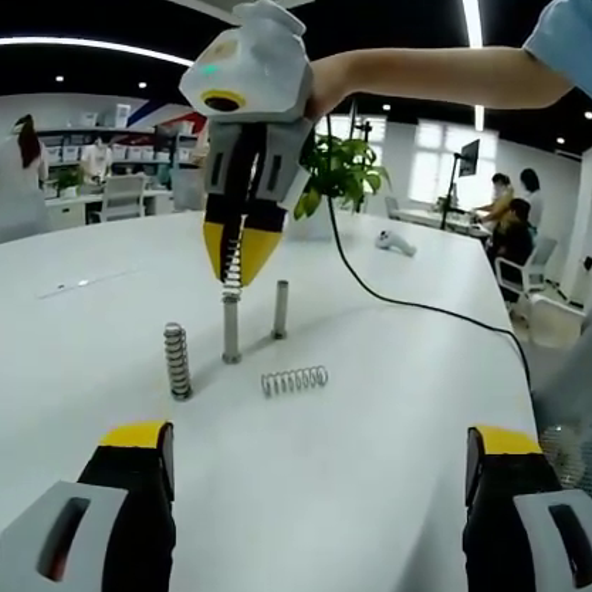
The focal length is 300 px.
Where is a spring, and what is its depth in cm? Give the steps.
Location: (303, 378)
Edge pixels: (261, 386), (327, 373)
Size in pixels = √((327 − 261)² + (386 − 373)²) = 67 px
Physical size ≈ 5.5 cm
Distance from the camera = focal length × physical size ÷ size in pixels = 300 × 5.5 ÷ 67 = 24.6 cm
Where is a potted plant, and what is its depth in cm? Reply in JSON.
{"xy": [341, 168], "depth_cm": 73.0}
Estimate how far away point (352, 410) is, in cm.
20.9
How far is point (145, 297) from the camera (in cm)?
34.0
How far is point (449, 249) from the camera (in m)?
1.060
